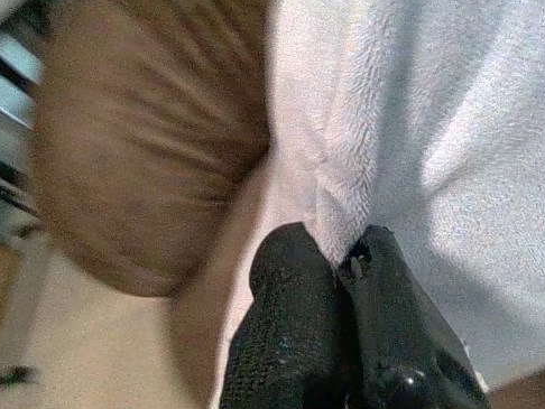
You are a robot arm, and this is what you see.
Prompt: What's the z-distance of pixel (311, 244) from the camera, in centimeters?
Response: 8 cm

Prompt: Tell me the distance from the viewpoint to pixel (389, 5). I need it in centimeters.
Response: 7 cm

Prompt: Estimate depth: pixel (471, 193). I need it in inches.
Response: 4 in

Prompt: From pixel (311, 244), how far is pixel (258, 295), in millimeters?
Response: 13 mm

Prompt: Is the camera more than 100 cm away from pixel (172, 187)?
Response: no

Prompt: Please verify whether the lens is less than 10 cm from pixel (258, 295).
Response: yes

